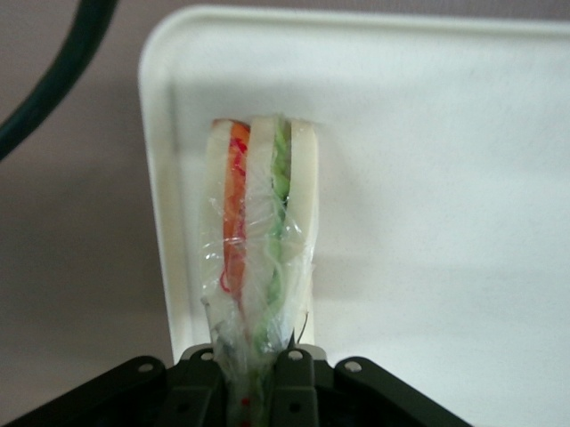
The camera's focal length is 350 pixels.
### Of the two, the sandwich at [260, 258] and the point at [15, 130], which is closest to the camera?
Should be the sandwich at [260, 258].

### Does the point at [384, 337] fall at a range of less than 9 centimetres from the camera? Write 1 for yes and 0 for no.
0

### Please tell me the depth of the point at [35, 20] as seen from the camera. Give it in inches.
Roughly 6.6 inches from the viewpoint.

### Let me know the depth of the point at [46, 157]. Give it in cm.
It's roughly 19.8 centimetres from the lens.

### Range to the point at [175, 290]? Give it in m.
Its depth is about 0.221 metres.

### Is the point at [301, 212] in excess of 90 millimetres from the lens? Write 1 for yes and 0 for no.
1

